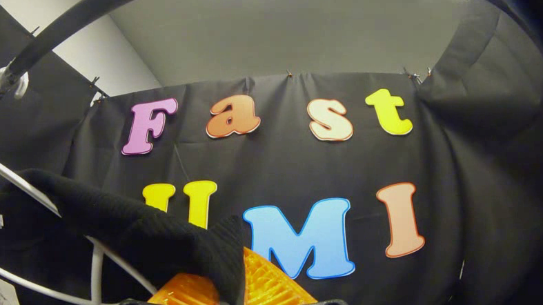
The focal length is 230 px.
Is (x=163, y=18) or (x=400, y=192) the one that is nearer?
(x=400, y=192)

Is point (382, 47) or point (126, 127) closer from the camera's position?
point (126, 127)

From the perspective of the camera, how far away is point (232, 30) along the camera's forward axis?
1977 mm

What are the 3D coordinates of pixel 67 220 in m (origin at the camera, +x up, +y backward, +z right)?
(-0.058, -0.102, -0.143)

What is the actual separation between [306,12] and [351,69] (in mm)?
968

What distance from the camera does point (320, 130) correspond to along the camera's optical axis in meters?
0.818

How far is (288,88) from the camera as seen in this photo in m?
0.961

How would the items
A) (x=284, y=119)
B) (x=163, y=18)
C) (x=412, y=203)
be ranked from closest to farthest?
(x=412, y=203) → (x=284, y=119) → (x=163, y=18)

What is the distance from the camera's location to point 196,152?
79.1 centimetres

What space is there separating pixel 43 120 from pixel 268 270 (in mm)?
1203

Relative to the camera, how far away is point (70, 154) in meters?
0.750

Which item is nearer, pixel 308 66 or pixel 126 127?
pixel 126 127

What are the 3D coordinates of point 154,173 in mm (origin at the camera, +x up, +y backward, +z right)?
(-92, -740, -434)

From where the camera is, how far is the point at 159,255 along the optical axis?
110 millimetres

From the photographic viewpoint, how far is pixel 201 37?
6.654 ft

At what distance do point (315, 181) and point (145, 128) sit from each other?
75.0 cm

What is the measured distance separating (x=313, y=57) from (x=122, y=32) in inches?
89.83

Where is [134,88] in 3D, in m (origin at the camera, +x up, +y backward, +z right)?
(0.828, -2.043, -1.500)

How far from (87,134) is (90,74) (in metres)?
1.184

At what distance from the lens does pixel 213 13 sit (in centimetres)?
177.1

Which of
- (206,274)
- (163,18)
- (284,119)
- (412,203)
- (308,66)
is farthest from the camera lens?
(308,66)

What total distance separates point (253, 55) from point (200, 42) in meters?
0.624

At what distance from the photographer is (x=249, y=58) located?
7.657ft
